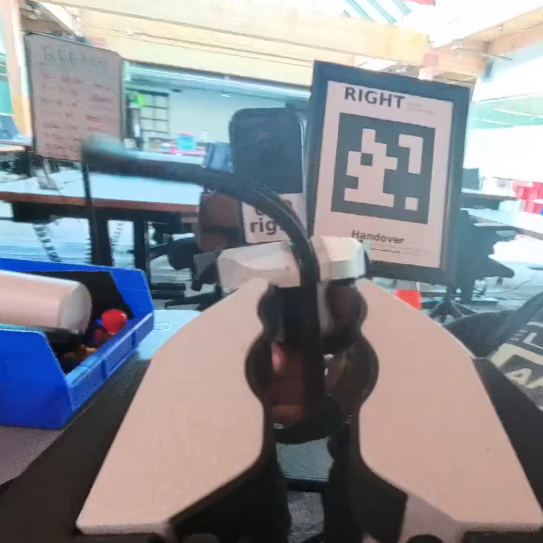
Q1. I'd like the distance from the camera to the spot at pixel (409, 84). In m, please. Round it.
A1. Looks like 0.67 m.

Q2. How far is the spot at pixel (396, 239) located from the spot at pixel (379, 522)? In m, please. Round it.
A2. Just about 0.61 m.

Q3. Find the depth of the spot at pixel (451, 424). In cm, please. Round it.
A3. It's 7 cm away.

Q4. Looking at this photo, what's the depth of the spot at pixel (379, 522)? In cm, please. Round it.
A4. Roughly 7 cm from the viewpoint.

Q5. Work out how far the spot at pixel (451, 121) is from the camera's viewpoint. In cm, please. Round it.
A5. Approximately 67 cm.

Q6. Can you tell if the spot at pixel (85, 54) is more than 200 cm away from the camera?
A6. nope

